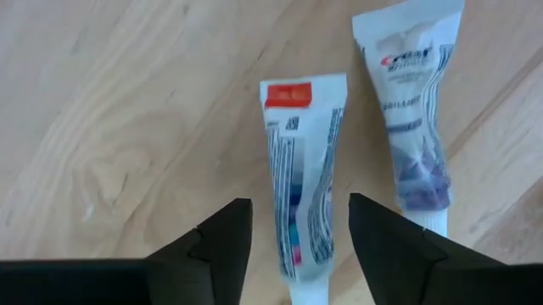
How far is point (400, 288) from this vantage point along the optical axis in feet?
0.230

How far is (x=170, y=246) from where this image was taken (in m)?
0.064

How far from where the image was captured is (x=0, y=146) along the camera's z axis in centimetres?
10.9

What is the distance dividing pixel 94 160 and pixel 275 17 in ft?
0.305

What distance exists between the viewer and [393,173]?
0.123 metres

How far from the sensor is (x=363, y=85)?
11.2 cm

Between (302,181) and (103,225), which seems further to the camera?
(103,225)

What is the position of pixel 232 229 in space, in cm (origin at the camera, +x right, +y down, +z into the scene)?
(-1.1, 2.0, 7.5)

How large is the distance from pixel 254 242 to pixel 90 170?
7.7 cm

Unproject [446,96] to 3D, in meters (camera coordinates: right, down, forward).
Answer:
(0.073, -0.025, 0.115)

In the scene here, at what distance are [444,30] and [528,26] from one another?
0.043 meters

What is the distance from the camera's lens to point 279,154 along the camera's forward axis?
0.100m

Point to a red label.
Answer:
[288,96]

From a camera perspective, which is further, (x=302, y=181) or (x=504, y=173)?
(x=504, y=173)

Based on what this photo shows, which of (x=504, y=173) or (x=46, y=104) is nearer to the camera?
(x=46, y=104)

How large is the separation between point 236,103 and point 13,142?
0.090 metres

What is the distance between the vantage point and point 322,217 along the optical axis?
0.106 metres

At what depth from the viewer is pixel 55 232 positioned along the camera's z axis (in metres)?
0.120
